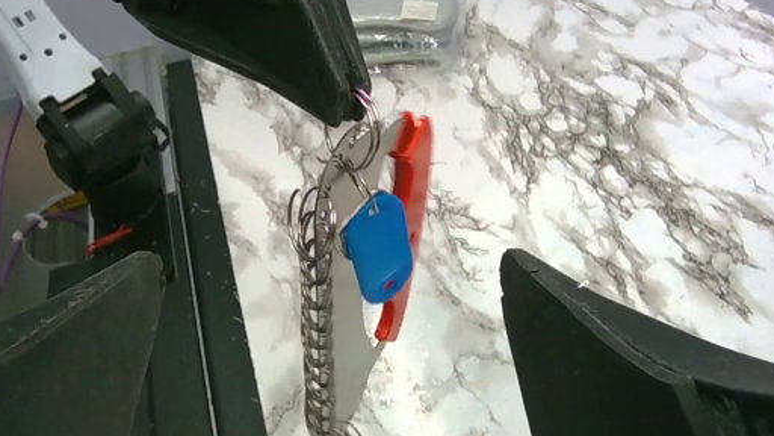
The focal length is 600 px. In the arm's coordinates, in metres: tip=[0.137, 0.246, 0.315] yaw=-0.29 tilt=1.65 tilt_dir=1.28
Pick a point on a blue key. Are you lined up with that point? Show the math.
Blue key: pixel (378, 247)
Going straight down, the gripper lands: below the image
Gap right in the image: about 0.012 m
Gap up in the image: about 0.018 m
Image right, in the arm's axes = (cos(yaw), sin(yaw)) = (cos(-0.29), sin(-0.29)) = (0.958, -0.286)
Image up, in the arm's axes = (-sin(yaw), cos(yaw)) = (0.286, 0.958)
Move = gap right * image right + gap up * image up = 0.012 * (0.958, -0.286) + 0.018 * (0.286, 0.958) = (0.017, 0.014) m
Goal = tip + move = (0.137, 0.246) + (0.017, 0.014) = (0.154, 0.260) m
Length of the move = sqrt(0.017^2 + 0.014^2) = 0.022 m
Lined up (within 0.02 m)? 0.022 >= 0.02, so no
